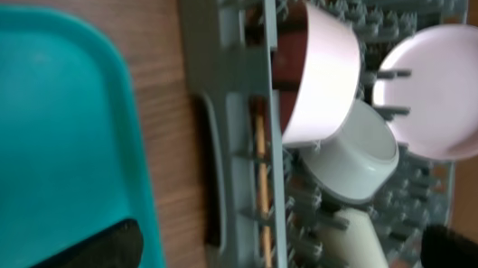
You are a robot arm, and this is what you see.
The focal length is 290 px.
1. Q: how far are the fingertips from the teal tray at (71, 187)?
18.7 centimetres.
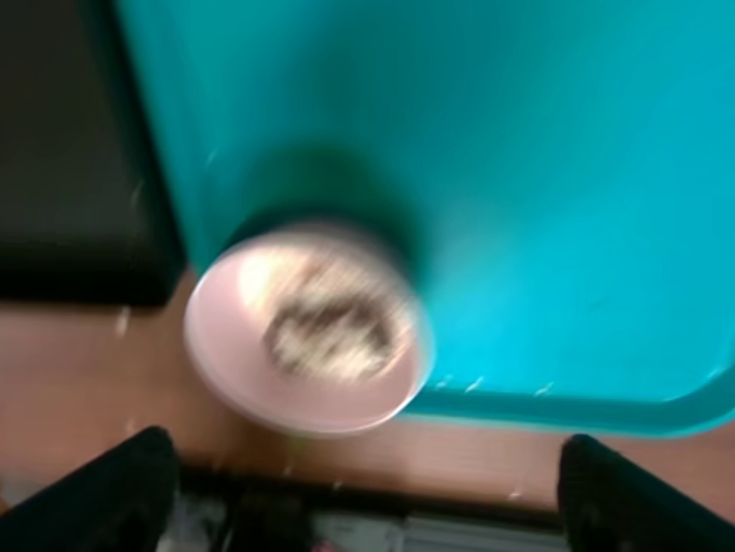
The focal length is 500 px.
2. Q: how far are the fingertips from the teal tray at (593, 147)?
18.2 centimetres.
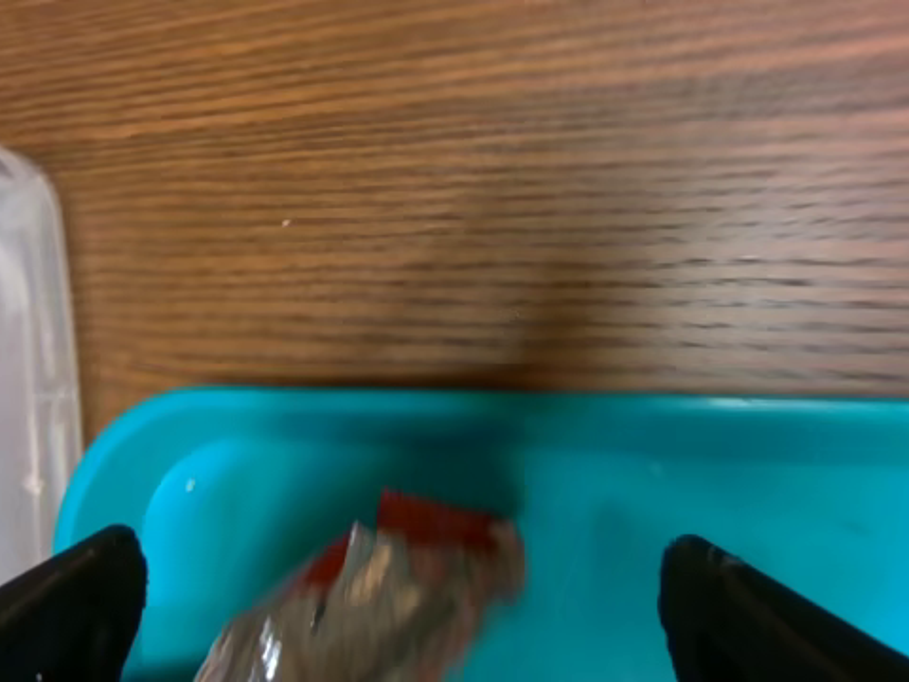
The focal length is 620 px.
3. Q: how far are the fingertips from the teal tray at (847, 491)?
8.8 centimetres.
